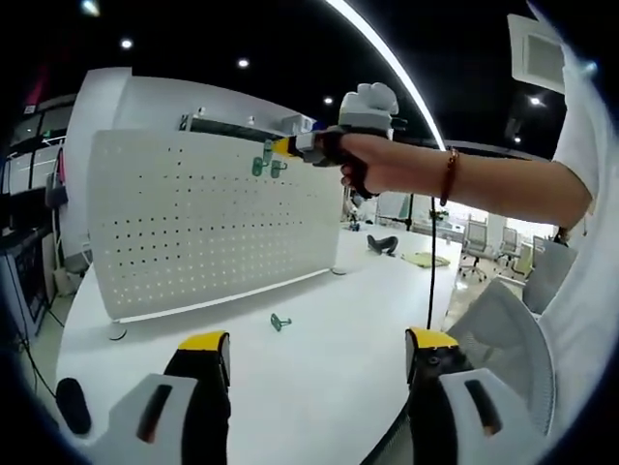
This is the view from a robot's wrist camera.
### Depth of the spot at pixel column 314, row 285 from the viewer?
0.599m

### Where along the depth axis is the white table at column 319, row 369, counting from the camera?
0.278m

### What's the camera's distance to the spare green hook at column 281, row 322?
0.388m

### closer to camera: the spot at pixel column 382, row 358 or the pegboard at column 193, row 229?
the spot at pixel column 382, row 358

